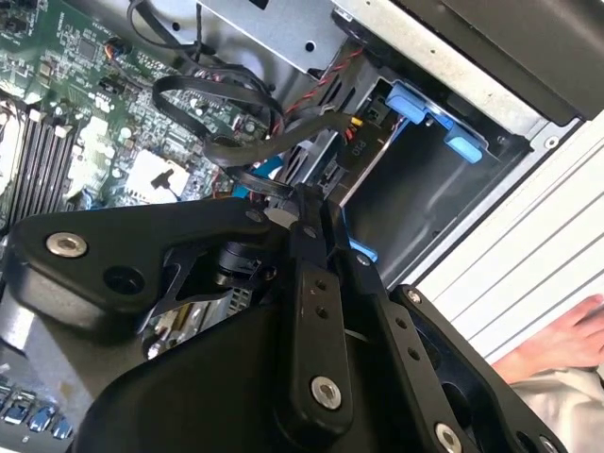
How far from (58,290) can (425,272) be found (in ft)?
0.529

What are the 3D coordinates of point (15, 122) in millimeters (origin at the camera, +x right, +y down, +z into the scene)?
(-239, -86, 309)

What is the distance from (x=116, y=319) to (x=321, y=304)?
0.044 metres

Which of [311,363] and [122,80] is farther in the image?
[122,80]

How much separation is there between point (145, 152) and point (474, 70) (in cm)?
26.5

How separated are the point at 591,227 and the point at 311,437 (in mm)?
394

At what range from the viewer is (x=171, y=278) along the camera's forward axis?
94mm

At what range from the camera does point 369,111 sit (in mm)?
159

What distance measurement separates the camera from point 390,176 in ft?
0.875

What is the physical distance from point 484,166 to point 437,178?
3.9cm

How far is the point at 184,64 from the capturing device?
0.285m

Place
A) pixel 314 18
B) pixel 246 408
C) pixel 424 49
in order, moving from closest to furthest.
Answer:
1. pixel 246 408
2. pixel 424 49
3. pixel 314 18

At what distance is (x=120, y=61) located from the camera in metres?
0.282

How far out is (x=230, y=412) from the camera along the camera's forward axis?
0.063 metres

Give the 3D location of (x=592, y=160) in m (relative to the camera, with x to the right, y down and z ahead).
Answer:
(0.247, -0.054, 0.313)

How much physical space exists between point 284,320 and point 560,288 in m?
0.414

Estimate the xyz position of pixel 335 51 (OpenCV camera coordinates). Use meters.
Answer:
(0.019, -0.092, 0.198)

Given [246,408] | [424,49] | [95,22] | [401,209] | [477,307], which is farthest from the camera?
[477,307]

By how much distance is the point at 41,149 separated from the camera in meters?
0.320

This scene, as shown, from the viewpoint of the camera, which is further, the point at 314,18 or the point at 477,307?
the point at 477,307

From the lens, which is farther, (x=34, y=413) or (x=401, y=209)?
(x=34, y=413)

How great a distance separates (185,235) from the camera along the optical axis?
9.0 centimetres

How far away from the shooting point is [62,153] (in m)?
0.321
